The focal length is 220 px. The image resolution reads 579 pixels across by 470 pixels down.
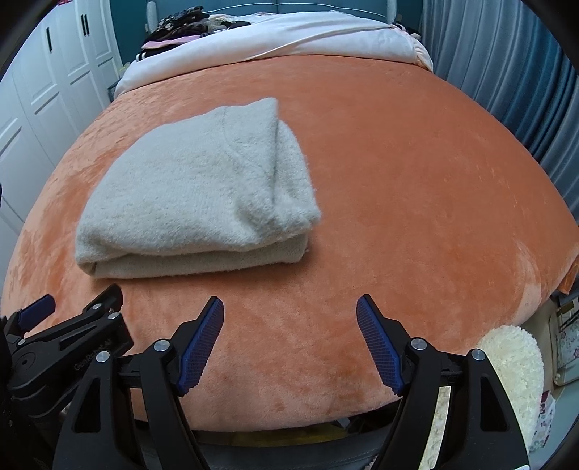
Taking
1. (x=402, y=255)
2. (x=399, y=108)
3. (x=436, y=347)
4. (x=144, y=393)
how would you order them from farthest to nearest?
(x=399, y=108), (x=402, y=255), (x=436, y=347), (x=144, y=393)

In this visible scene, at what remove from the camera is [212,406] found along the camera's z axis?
0.140 meters

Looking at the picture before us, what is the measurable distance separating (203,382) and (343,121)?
441 millimetres

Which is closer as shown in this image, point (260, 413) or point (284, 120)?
point (260, 413)

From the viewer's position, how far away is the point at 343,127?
13.99 inches

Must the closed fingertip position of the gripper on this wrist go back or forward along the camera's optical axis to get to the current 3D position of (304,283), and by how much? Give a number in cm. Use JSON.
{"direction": "forward", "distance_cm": 7.2}

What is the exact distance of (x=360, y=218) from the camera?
0.798 feet

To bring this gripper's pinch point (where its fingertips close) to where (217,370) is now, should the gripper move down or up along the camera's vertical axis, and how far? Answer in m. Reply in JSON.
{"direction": "down", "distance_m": 0.067}

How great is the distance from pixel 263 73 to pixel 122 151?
1.618 ft

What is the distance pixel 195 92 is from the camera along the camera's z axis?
49.1 centimetres

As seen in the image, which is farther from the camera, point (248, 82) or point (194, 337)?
point (248, 82)

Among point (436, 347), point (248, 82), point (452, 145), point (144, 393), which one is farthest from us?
point (248, 82)

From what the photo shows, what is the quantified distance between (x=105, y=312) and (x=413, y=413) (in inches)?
5.68

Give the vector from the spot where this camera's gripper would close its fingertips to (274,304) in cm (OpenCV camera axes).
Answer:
(-1.5, 1.6, 6.1)

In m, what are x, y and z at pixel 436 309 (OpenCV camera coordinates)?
(0.147, 0.066, 0.186)

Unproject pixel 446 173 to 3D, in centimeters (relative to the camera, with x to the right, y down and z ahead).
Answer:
(26.3, -11.8, 30.1)

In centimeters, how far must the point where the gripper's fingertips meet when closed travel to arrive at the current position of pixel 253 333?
6.9

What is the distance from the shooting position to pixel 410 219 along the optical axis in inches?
9.61

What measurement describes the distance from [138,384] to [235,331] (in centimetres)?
12.0

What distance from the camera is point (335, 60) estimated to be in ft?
2.336

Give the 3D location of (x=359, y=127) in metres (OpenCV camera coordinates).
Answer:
(0.124, -0.211, 0.359)

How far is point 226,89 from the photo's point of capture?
0.482 m

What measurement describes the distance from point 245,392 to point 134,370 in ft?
0.376

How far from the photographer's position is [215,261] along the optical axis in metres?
0.193

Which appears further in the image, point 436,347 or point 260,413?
point 436,347

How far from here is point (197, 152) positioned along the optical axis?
0.713ft

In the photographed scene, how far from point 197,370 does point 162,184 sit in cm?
17.8
